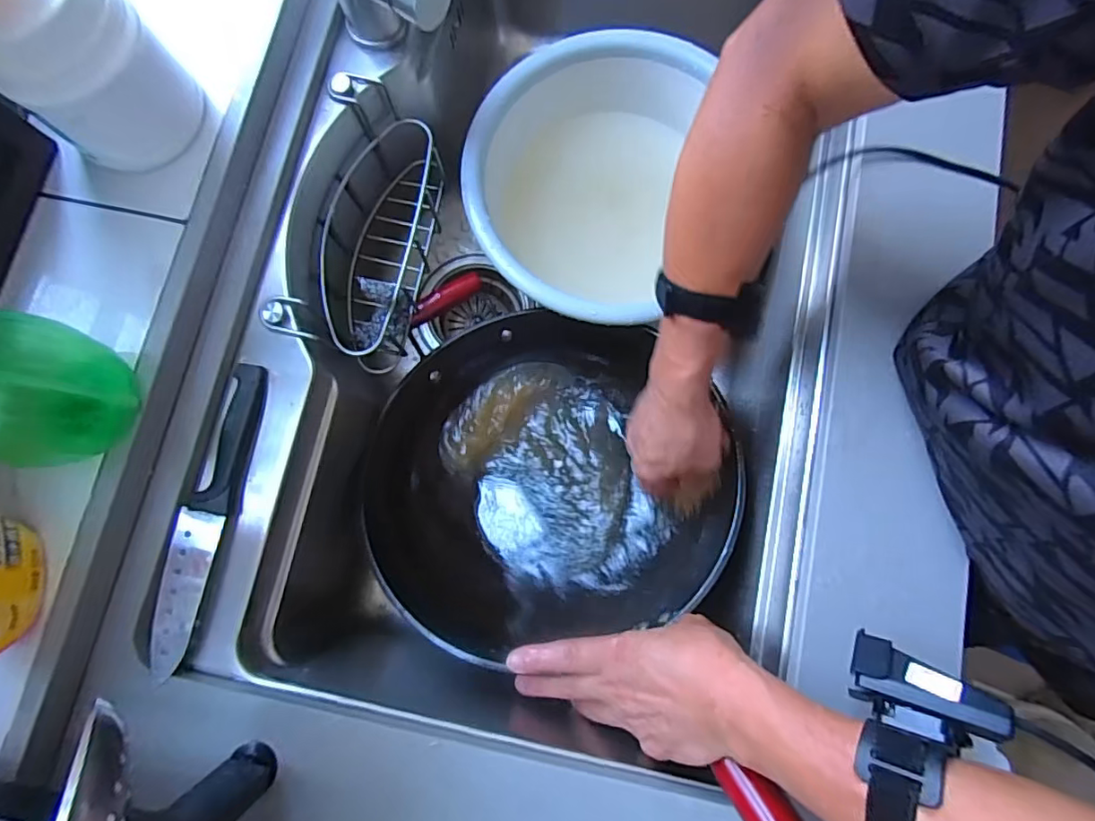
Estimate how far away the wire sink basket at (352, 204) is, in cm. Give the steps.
Edge pixels: (384, 84), (305, 340)
Real size across the line of sight ≈ 25.0 cm
Apparent size = √((384 − 305)² + (340 − 84)²) = 268 px
Focal length ≈ 550 px
Distance = focal length × real size / apparent size = 550 × 25.0 / 268 = 51.3 cm
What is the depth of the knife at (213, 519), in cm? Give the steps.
Edge pixels: (255, 364), (151, 675)
Real size across the line of sight ≈ 24.1 cm
Apparent size = √((255 − 151)² + (675 − 364)²) = 328 px
Distance = focal length × real size / apparent size = 550 × 24.1 / 328 = 40.4 cm
